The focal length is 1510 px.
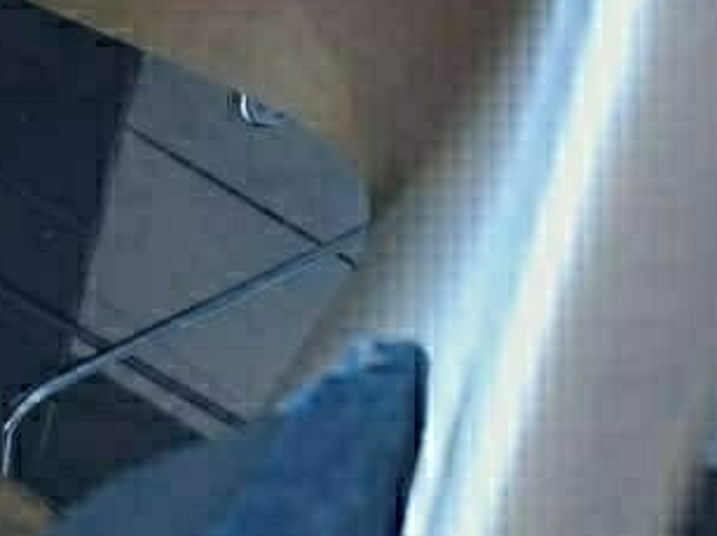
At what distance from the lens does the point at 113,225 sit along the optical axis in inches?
46.59

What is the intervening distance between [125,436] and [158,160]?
1.089ft

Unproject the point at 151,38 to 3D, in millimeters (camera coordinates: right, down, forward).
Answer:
(-80, -89, 593)

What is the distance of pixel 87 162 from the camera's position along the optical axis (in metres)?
1.151

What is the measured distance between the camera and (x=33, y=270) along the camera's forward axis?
49.74 inches

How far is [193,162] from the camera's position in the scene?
110.7 cm

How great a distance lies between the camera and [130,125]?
1.106 m

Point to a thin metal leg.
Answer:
[90,368]

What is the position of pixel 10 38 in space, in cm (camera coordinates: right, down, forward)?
(-24.7, -16.3, 109.6)

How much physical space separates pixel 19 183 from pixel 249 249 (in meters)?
0.196

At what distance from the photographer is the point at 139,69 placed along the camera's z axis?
1.074 m

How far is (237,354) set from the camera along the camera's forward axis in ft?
4.001

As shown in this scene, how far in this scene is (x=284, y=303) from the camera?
116.5 cm

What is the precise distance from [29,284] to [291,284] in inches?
10.01
